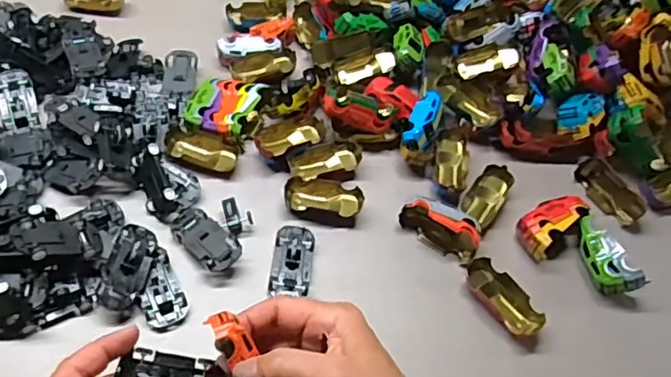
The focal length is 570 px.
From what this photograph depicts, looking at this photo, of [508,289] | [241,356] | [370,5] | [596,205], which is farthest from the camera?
[370,5]

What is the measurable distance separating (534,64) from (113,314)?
0.464m

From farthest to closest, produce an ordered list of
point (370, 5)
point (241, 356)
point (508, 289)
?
point (370, 5) → point (508, 289) → point (241, 356)

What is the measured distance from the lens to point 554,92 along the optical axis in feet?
1.892

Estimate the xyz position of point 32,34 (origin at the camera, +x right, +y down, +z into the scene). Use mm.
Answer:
(-288, -146, 516)

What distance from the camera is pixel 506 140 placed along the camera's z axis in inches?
21.39

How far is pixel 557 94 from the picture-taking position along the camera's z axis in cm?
57.6

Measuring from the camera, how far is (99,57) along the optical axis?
512 millimetres

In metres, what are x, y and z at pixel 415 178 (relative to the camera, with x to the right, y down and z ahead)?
(0.069, -0.010, 0.520)

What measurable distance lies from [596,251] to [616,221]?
0.200ft

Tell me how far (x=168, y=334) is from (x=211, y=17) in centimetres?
34.2

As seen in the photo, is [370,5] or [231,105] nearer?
[231,105]

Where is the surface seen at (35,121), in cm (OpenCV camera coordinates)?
(-26.5, -5.9, 48.0)

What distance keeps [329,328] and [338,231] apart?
0.487 ft

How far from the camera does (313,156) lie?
1.688 ft

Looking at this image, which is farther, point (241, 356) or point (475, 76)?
point (475, 76)

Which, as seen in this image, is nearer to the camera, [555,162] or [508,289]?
[508,289]

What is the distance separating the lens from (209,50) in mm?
560

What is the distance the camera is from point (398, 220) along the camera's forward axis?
0.483m

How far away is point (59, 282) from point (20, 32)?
0.869 ft

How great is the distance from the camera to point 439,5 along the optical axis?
0.621 m

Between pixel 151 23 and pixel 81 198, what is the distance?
21.2 centimetres

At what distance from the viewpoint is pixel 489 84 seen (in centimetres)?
58.7
